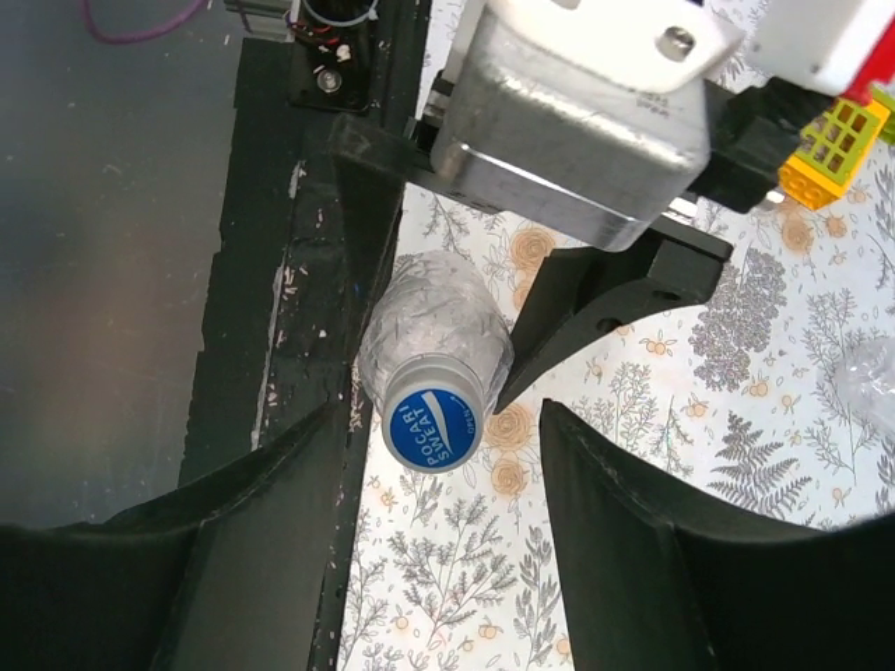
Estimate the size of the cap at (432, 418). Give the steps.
True span: about 3.6 cm
Edges: (432, 354), (432, 473)
Apparent span = 473 - 354 = 119 px
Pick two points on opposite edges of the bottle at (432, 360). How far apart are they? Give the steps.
True span: about 5.4 cm
Edges: (365, 332), (499, 388)
Apparent span = sqrt((499 - 365)^2 + (388 - 332)^2) = 145 px
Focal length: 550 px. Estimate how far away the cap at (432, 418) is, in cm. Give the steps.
Depth = focal length * true span / apparent span = 550 * 3.6 / 119 = 16.6 cm
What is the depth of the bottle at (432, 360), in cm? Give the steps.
Depth = focal length * true span / apparent span = 550 * 5.4 / 145 = 20.5 cm
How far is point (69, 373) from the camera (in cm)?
42.5
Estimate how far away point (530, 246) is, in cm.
46.3
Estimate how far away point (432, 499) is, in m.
0.436
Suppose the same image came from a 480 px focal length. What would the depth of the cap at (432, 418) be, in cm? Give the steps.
Depth = focal length * true span / apparent span = 480 * 3.6 / 119 = 14.5 cm
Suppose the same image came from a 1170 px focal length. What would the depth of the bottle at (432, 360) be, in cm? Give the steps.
Depth = focal length * true span / apparent span = 1170 * 5.4 / 145 = 43.6 cm
